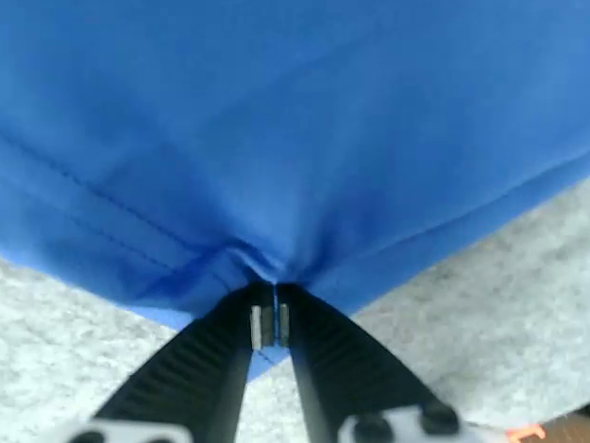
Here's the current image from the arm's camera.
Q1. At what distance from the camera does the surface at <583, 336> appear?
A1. 16.8 cm

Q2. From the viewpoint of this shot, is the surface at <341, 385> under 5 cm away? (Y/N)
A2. N

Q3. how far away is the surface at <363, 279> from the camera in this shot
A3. 12.5 cm

